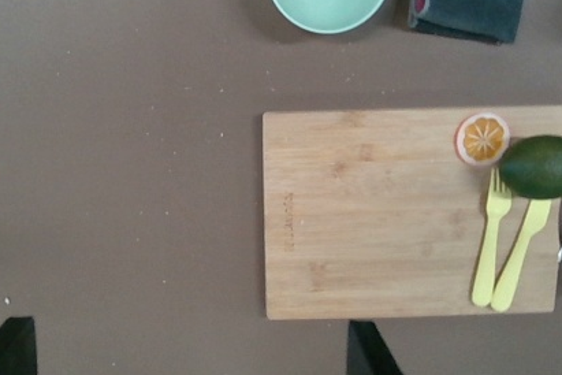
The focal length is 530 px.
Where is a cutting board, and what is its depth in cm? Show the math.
Location: (375, 216)
Endpoints: (416, 110), (421, 315)
Apparent span = √((421 − 416)² + (315 − 110)²) = 205 px
Real span ≈ 23.7 cm
Depth = focal length × real span ÷ apparent span = 530 × 23.7 ÷ 205 = 61.3 cm
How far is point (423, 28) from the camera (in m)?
0.546
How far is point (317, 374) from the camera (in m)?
0.632
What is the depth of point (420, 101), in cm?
57.1
